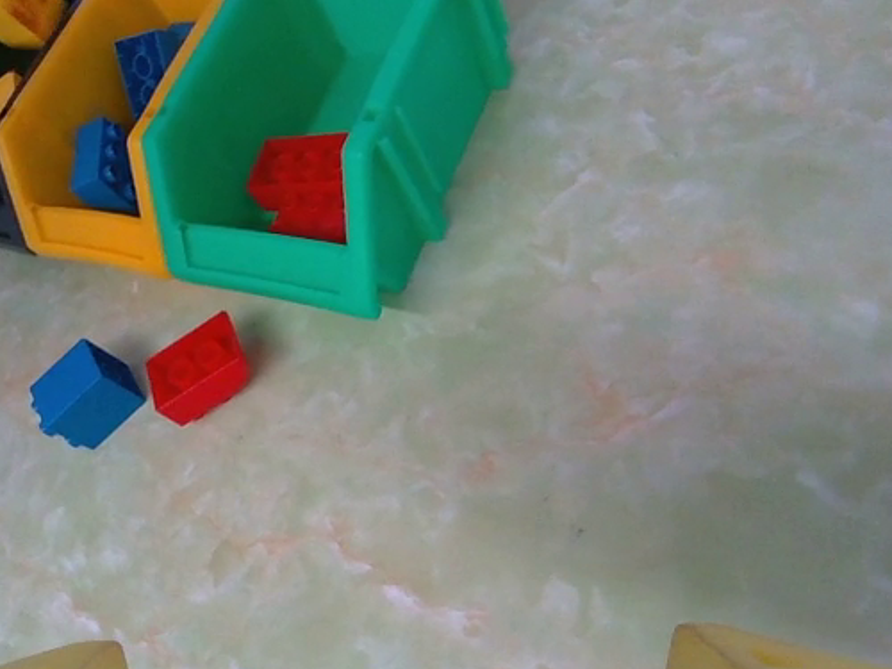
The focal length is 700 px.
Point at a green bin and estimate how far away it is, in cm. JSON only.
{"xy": [427, 43], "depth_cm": 27.5}
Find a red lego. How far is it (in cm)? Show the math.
Position in the image: (202, 370)
Edge pixels: (153, 402), (240, 345)
Size in pixels = sqrt((240 - 153)^2 + (402 - 345)^2) = 104 px
True size ≈ 4.8 cm
Distance from the camera = focal length * true size / size in pixels = 700 * 4.8 / 104 = 32.3 cm
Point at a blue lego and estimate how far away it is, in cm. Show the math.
Position in the image: (86, 396)
Edge pixels: (46, 433), (122, 362)
Size in pixels = sqrt((122 - 46)^2 + (433 - 362)^2) = 104 px
True size ≈ 5.0 cm
Distance from the camera = focal length * true size / size in pixels = 700 * 5.0 / 104 = 33.7 cm
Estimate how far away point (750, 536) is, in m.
0.219
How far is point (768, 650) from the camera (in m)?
0.081
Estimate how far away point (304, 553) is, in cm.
28.2
